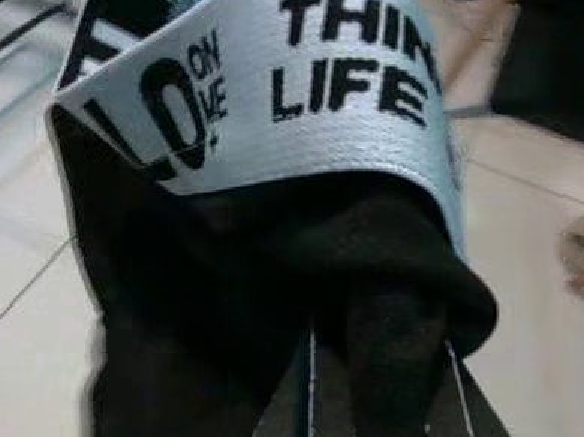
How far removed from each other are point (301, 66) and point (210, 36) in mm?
17

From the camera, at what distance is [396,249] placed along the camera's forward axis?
0.076 metres

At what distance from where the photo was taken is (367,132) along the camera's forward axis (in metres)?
0.084

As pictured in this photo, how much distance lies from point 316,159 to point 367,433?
3.7 cm

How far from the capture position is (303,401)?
0.074 metres

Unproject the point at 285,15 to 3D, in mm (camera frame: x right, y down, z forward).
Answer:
(-1, -29, 89)

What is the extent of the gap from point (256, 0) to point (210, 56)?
0.49 inches

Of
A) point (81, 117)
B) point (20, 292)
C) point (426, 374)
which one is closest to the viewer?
point (426, 374)

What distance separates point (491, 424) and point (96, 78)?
0.092 meters

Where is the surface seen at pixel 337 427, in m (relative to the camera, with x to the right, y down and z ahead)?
(0.005, 0.024, 0.070)

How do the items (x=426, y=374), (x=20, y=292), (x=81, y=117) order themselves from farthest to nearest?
1. (x=20, y=292)
2. (x=81, y=117)
3. (x=426, y=374)

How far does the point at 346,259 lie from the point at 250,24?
0.127 ft

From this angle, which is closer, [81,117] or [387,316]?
[387,316]

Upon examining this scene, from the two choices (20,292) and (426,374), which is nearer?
(426,374)

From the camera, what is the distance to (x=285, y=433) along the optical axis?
72mm

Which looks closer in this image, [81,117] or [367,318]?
[367,318]

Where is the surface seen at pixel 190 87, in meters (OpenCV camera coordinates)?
(-0.017, -0.022, 0.103)

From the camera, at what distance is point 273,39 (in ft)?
0.295

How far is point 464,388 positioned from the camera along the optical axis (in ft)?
0.252

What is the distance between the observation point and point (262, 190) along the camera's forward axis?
0.305ft

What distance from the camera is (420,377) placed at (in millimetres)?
72

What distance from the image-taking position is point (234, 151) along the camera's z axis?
97 millimetres
